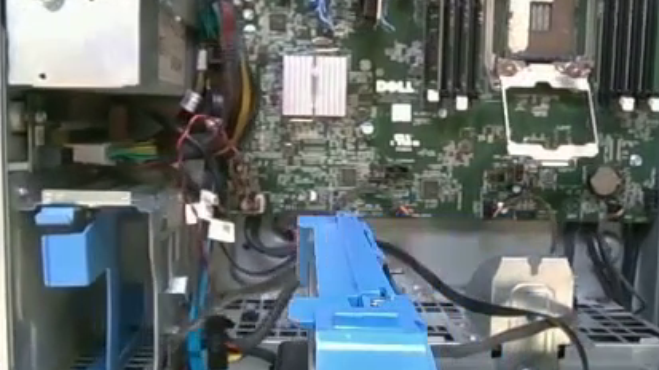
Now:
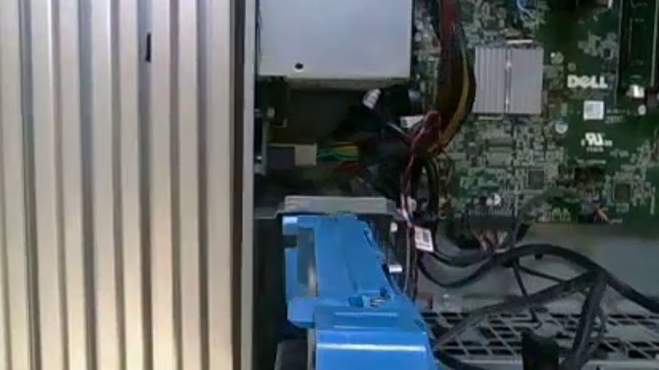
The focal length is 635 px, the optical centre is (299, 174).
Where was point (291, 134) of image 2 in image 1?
[79, 136]
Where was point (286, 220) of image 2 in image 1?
[41, 212]
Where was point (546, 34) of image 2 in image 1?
[355, 42]
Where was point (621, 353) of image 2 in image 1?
hidden
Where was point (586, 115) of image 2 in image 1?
[394, 117]
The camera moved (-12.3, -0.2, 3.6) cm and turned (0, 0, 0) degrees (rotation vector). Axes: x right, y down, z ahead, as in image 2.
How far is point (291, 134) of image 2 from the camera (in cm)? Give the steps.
In image 1: (79, 136)
Lens distortion: small
Without the rotation = (79, 136) rotated by (0, 0, 0) degrees = (79, 136)
Shift in x = 79 - 291 = -212 px
Pixels from centre = 79 - 299 = -220 px
Depth = (focal length * move right - pixels from centre * move ahead) / shift = (635 * (-12.3) - (-220) * 3.6) / (-212) = (-7810.5 - (-792)) / (-212) = -7018.5 / (-212) = 33.1 cm
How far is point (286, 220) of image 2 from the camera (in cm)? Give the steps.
In image 1: (41, 212)
Lens distortion: small
Without the rotation = (41, 212) rotated by (0, 0, 0) degrees = (41, 212)
Shift in x = 41 - 286 = -245 px
Pixels from centre = 41 - 299 = -258 px
Depth = (focal length * move right - pixels from centre * move ahead) / shift = (635 * (-12.3) - (-258) * 3.6) / (-245) = (-7810.5 - (-928.8)) / (-245) = -6881.7 / (-245) = 28.1 cm
